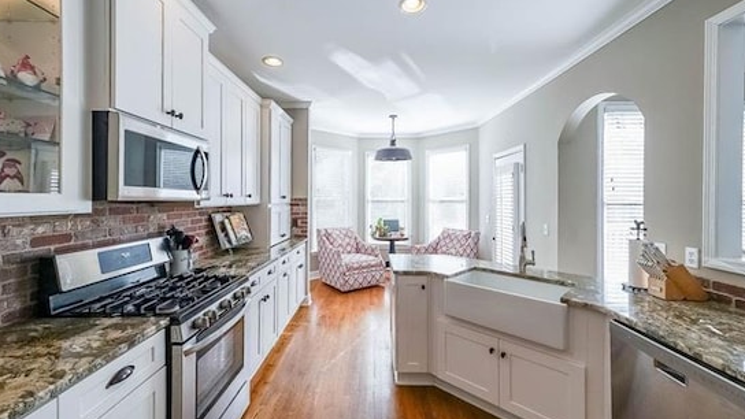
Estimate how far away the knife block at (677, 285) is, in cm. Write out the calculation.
Endpoints: (647, 290), (707, 292)
Physical size: about 31.8 cm
Size in the image = sqrt((707 - 647)^2 + (292 - 290)^2) = 60 px
Focal length: about 360 px
Distance from the camera = focal length * physical size / size in the image = 360 * 31.8 / 60 = 190.8 cm
